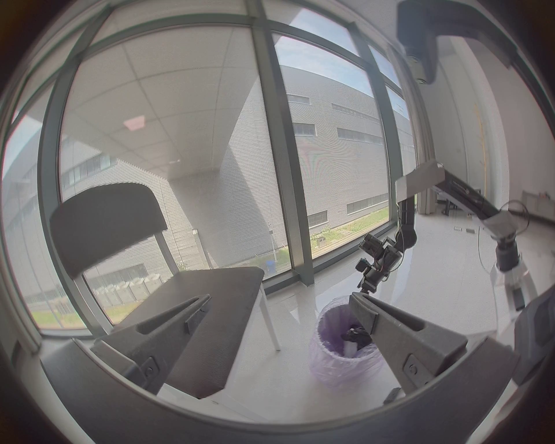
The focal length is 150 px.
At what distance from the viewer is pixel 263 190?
0.886 metres

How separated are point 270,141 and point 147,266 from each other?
1027mm

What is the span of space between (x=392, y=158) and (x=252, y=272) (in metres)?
1.892

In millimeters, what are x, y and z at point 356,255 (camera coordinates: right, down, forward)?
(670, 277, 1167)

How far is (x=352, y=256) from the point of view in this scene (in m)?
1.163

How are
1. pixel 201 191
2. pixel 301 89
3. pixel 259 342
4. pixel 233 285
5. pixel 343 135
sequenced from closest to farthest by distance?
pixel 233 285 → pixel 259 342 → pixel 201 191 → pixel 301 89 → pixel 343 135

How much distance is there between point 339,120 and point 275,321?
1.508 m

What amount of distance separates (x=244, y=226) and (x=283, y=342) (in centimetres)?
64.5

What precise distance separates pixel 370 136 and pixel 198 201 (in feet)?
5.300

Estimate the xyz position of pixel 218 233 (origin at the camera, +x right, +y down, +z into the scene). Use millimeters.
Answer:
(-330, 57, 814)

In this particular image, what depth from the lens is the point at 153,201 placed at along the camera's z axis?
454 millimetres

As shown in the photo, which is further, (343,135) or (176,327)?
(343,135)

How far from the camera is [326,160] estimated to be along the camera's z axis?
1.038 metres

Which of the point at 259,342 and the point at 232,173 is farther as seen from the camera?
the point at 232,173

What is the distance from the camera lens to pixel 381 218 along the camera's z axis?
4.809 ft

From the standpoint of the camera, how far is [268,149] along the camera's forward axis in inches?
33.54

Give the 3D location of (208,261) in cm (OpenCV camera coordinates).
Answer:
(-40.2, 22.5, 81.0)

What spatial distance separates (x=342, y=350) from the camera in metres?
0.420

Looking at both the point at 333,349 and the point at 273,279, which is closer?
the point at 333,349

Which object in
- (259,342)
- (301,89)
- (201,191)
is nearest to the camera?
(259,342)

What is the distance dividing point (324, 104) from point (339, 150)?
1.283 feet

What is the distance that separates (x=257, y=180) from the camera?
2.821ft

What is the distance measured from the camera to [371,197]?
4.373 ft
